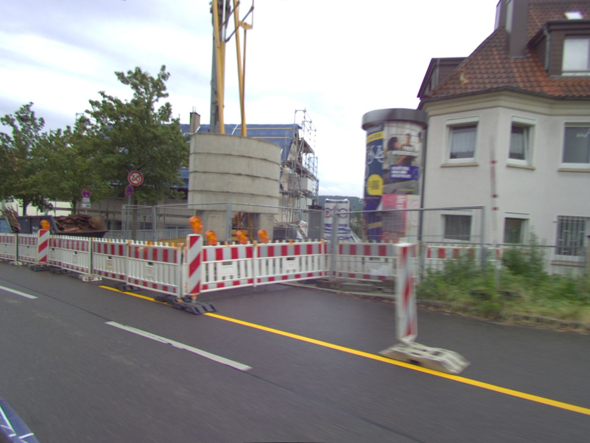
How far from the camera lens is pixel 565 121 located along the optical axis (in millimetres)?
12131

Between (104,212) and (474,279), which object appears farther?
(104,212)

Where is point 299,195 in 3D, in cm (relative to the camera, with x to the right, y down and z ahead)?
(35, -186, 2658)

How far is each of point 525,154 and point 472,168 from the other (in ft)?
6.15

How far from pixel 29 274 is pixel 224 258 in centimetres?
728

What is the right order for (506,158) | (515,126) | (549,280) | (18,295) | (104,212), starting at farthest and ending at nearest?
(104,212)
(515,126)
(506,158)
(18,295)
(549,280)

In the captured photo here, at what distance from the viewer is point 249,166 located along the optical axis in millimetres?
11931

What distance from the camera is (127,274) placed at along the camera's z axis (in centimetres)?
822

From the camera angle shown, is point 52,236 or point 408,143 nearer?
point 408,143

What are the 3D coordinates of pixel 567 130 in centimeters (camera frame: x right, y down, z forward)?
(899, -292, 1231)

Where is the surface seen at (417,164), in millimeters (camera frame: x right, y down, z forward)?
(2904, -1301, 8763)

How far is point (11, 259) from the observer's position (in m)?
13.5

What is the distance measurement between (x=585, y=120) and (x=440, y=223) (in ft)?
17.8

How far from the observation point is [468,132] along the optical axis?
12397 millimetres

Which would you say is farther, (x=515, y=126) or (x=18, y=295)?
(x=515, y=126)

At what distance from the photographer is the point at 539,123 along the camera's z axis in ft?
39.9

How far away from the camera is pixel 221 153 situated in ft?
38.0

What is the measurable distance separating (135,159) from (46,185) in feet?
25.7

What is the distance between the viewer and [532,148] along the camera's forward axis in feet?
39.7

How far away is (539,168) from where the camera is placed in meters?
12.1

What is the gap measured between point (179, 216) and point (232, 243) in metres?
19.6

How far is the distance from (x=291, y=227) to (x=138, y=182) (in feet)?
32.2

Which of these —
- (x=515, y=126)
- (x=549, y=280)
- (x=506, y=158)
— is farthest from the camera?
(x=515, y=126)
